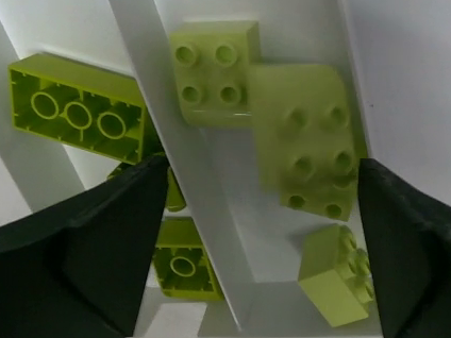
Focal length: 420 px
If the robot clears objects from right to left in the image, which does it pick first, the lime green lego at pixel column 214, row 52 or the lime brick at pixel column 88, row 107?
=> the lime green lego
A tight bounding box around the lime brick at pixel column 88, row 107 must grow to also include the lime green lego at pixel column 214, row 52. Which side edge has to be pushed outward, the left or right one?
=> right
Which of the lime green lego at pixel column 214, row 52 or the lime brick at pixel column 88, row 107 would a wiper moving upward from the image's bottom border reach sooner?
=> the lime brick
